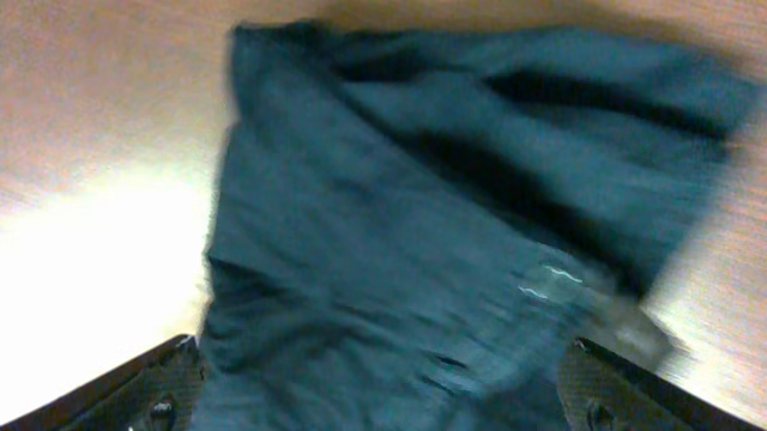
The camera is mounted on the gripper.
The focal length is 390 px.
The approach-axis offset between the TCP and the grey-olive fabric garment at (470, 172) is 0.12 m.
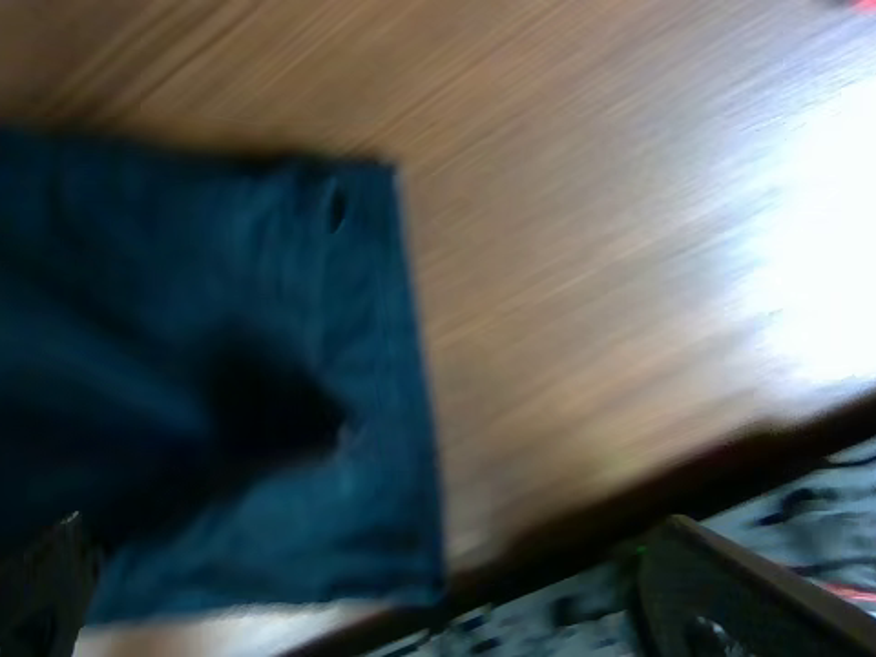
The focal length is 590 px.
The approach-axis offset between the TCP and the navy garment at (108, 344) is 0.21 m.
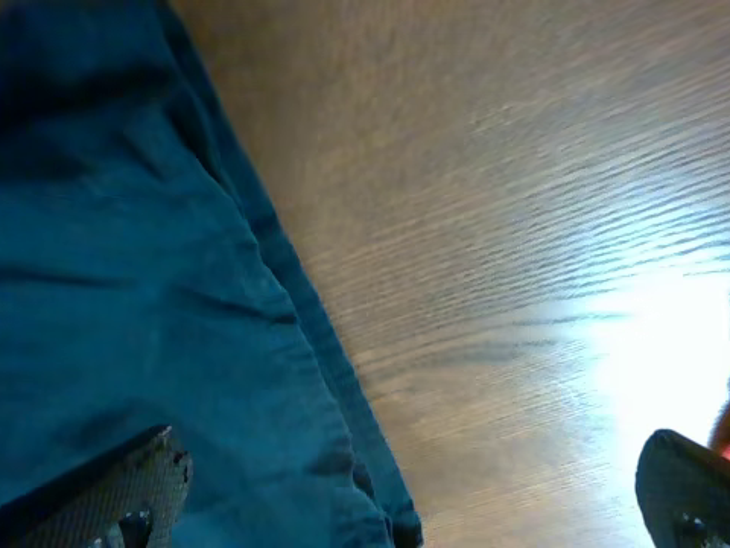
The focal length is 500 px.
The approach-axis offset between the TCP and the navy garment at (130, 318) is 0.10 m.
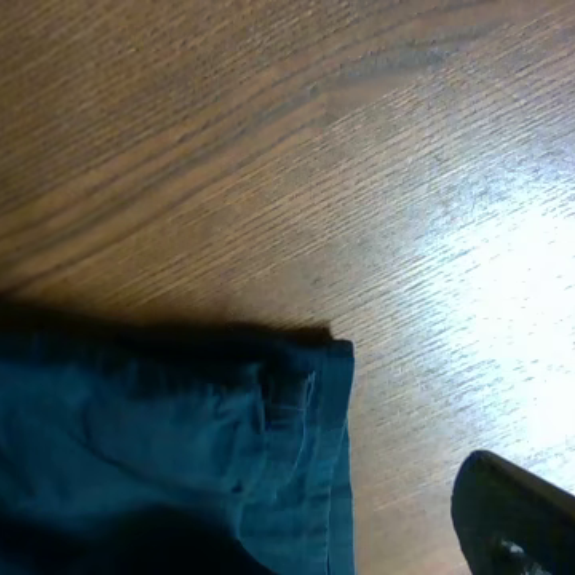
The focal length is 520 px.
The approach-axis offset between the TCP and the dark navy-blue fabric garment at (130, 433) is 0.07 m.
